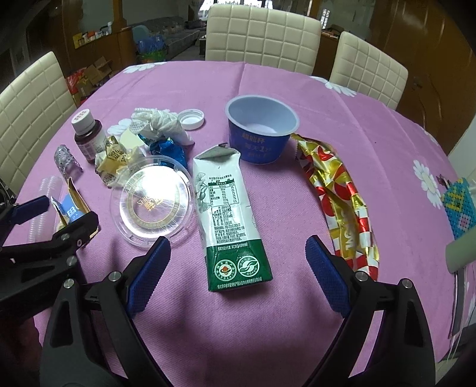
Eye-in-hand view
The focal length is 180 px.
[request] What's the minimum gripper opening that fits around the flattened white-and-green milk carton?
(a) 1.4 in (b) 0.2 in (c) 0.4 in (d) 0.8 in
[reply] a
[request] How much distance separates the camera from the gold-red wrapper?
(a) 6.1 in (b) 3.0 in (c) 4.3 in
[reply] a
[request] Depth reading at the flattened white-and-green milk carton?
(a) 9.0 in (b) 4.6 in
[reply] b
